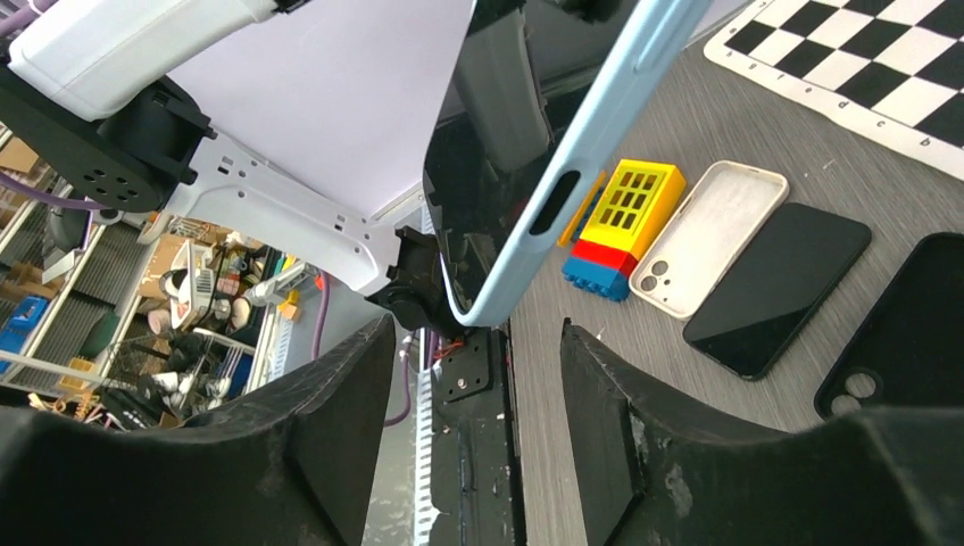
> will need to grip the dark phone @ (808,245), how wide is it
~7.1 cm
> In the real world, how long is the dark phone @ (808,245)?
~14.6 cm
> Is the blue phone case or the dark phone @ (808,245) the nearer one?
the blue phone case
